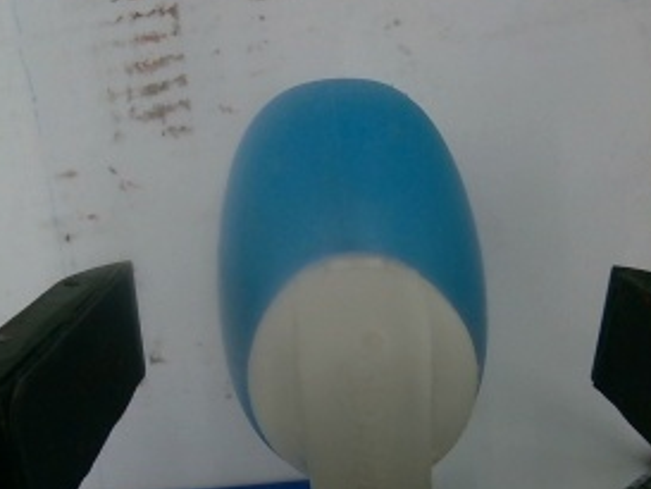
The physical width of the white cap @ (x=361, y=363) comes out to 3.1 cm.
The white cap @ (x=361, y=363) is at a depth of 6.5 cm.
